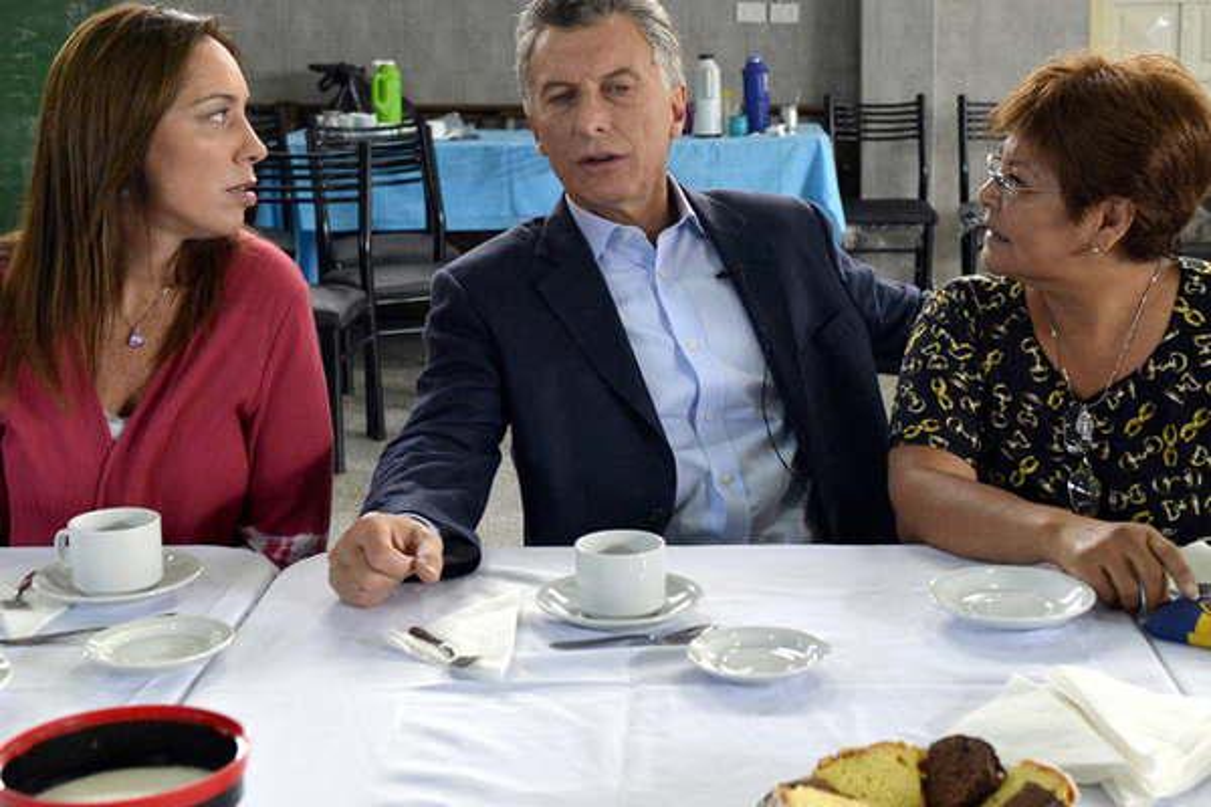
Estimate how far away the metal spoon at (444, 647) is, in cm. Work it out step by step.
Edges: (406, 629), (472, 664)
Real size parallel to the image plane ~ 6.5 cm
Size in pixels = sqrt((472 - 406)**2 + (664 - 629)**2) = 75 px
Focal length ~ 1550 px
Depth = focal length * real size / size in pixels = 1550 * 6.5 / 75 = 134.3 cm
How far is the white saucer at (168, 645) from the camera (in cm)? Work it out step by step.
Edges: (85, 650), (234, 633)
Real size parallel to the image plane ~ 13.1 cm
Size in pixels = sqrt((234 - 85)**2 + (650 - 633)**2) = 150 px
Depth = focal length * real size / size in pixels = 1550 * 13.1 / 150 = 135.4 cm
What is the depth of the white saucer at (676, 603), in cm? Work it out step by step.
Edges: (536, 604), (701, 600)
Real size parallel to the image plane ~ 15.2 cm
Size in pixels = sqrt((701 - 536)**2 + (604 - 600)**2) = 165 px
Depth = focal length * real size / size in pixels = 1550 * 15.2 / 165 = 142.8 cm
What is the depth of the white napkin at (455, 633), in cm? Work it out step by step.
Edges: (388, 637), (516, 637)
Real size parallel to the image plane ~ 11.4 cm
Size in pixels = 516 - 388 = 128 px
Depth = focal length * real size / size in pixels = 1550 * 11.4 / 128 = 138.0 cm
